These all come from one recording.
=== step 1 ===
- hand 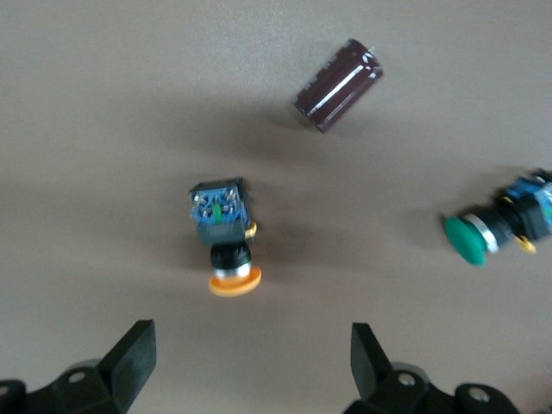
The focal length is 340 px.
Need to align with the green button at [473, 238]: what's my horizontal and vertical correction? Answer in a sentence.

That's 145 mm to the right and 32 mm up.

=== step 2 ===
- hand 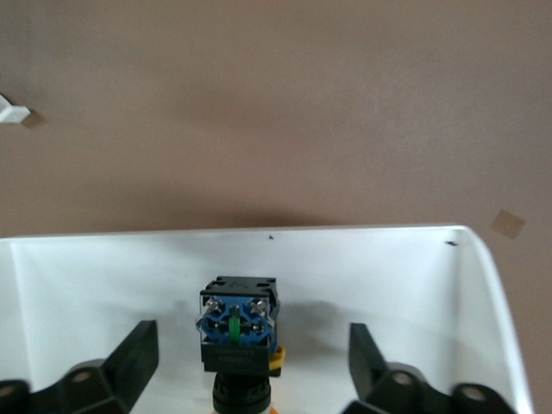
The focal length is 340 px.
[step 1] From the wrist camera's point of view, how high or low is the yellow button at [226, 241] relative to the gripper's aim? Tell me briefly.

28 mm up.

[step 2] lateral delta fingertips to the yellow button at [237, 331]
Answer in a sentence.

It's 8 mm to the left.

